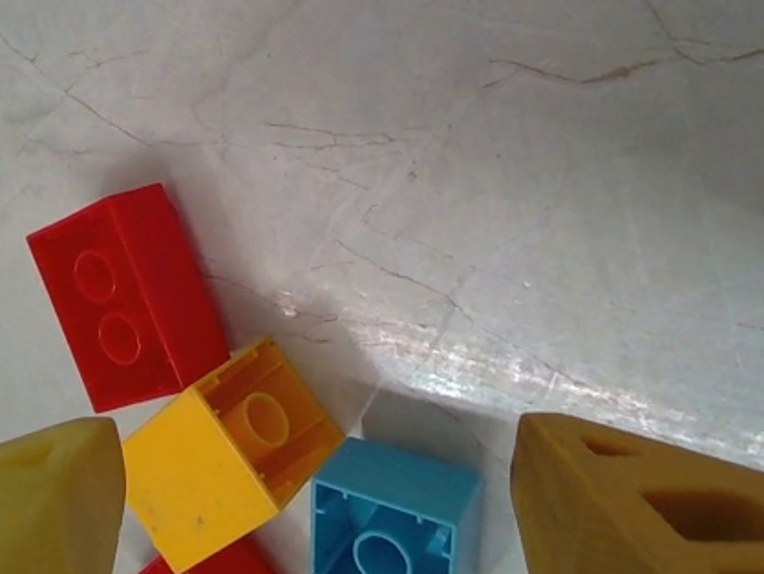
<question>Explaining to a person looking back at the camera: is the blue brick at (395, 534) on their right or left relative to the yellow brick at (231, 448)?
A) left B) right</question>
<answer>A)</answer>
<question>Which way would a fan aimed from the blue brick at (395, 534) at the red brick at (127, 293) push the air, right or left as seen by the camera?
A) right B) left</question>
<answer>B)</answer>
